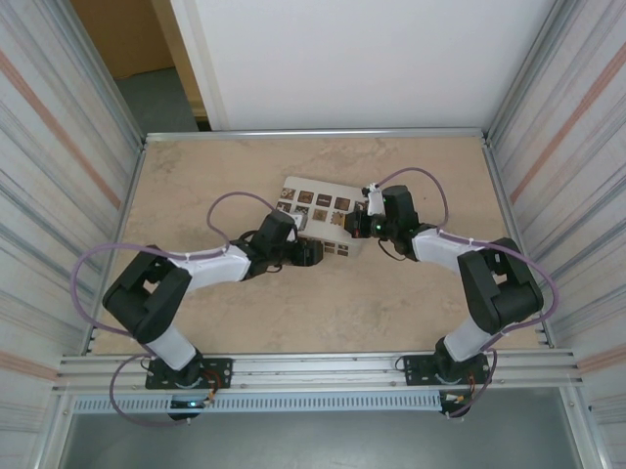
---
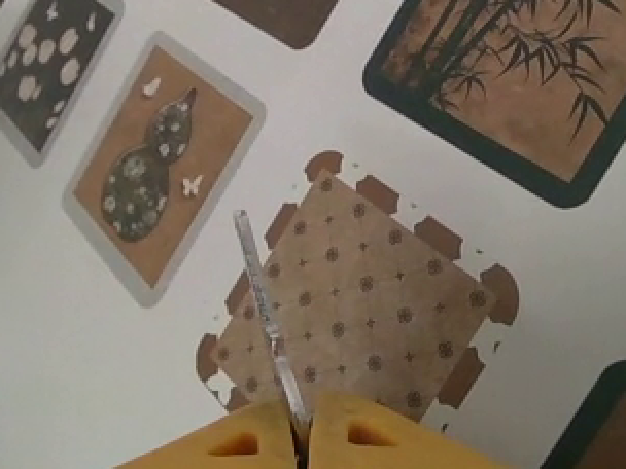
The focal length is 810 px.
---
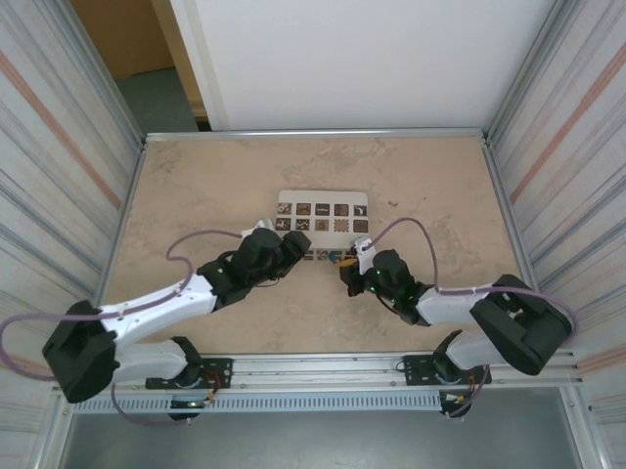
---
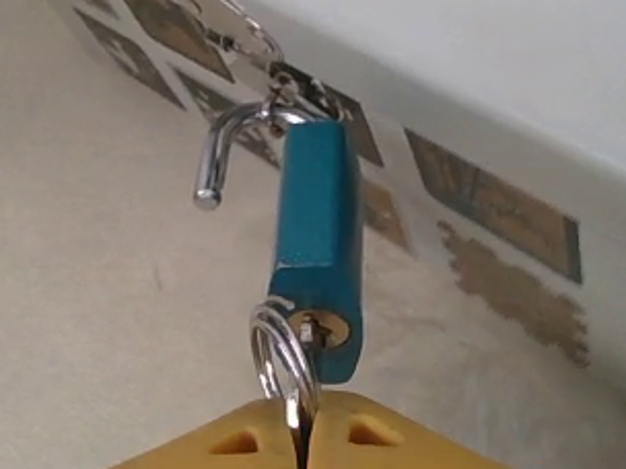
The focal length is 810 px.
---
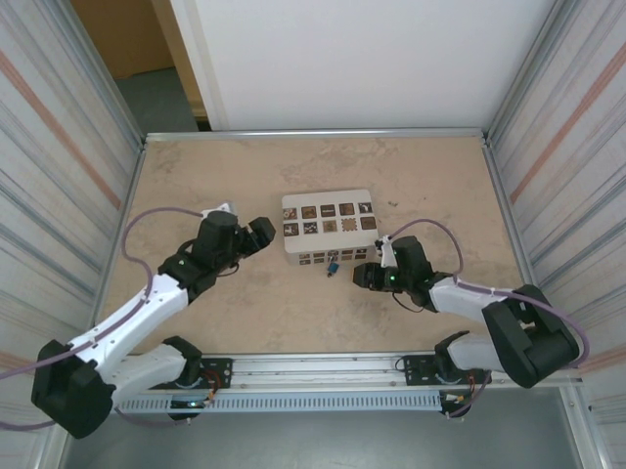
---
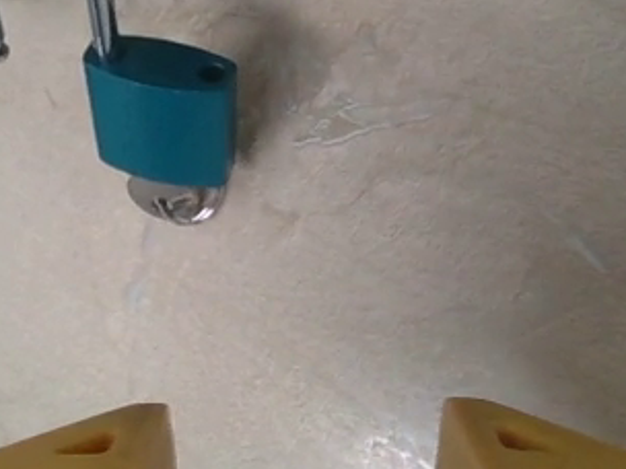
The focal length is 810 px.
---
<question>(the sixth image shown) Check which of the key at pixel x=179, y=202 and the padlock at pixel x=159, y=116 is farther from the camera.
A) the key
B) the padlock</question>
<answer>A) the key</answer>
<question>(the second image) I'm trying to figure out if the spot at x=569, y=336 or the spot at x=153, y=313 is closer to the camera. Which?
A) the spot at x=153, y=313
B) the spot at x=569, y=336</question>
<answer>B) the spot at x=569, y=336</answer>
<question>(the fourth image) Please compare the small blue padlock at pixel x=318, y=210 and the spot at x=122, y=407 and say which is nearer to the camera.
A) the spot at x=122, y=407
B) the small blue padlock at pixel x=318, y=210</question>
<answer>B) the small blue padlock at pixel x=318, y=210</answer>
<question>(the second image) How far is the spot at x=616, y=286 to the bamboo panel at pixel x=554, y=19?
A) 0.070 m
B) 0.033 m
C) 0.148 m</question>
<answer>B) 0.033 m</answer>
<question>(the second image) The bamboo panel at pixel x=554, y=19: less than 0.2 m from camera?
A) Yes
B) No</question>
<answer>A) Yes</answer>
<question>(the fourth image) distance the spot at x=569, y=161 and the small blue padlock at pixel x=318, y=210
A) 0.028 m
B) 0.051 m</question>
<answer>A) 0.028 m</answer>
